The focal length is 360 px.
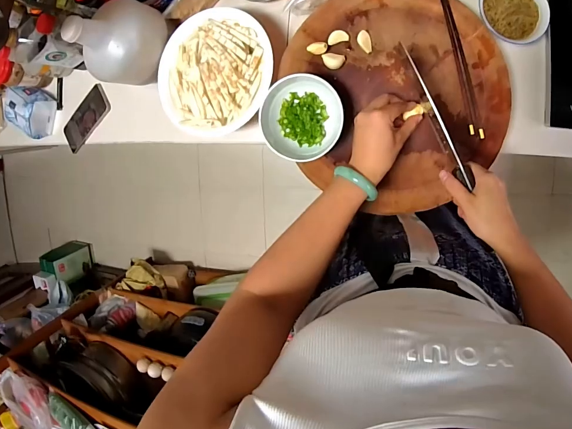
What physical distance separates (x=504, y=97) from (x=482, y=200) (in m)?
0.21

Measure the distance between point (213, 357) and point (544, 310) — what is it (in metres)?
0.35

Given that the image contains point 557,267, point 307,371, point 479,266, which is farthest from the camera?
point 557,267

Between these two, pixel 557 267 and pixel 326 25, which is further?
pixel 557 267

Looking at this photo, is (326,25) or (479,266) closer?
(479,266)

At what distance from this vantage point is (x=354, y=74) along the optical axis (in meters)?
0.51

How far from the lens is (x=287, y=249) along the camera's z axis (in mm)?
416

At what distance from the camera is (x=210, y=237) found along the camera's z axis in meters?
1.61

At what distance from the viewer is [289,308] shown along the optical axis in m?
0.40

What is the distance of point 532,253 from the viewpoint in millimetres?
348

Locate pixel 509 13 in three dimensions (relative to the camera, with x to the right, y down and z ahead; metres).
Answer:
(0.346, -0.325, 0.433)

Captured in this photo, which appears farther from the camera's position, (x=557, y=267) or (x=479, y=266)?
(x=557, y=267)

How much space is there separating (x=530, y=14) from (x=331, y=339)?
0.57m

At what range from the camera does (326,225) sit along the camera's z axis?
0.43 metres

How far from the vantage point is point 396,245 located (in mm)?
450

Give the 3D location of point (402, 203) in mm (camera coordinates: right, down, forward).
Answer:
(179, -16, 540)

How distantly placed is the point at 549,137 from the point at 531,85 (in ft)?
0.36

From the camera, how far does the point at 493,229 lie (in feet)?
1.22

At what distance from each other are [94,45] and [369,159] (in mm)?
473

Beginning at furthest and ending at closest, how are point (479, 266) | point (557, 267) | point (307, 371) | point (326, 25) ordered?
point (557, 267) > point (326, 25) > point (479, 266) > point (307, 371)

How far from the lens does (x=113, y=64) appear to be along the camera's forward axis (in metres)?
0.51

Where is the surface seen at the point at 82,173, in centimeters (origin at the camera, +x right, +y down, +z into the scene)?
(-113.9, -18.7, 175.4)

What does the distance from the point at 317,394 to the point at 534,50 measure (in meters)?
0.62
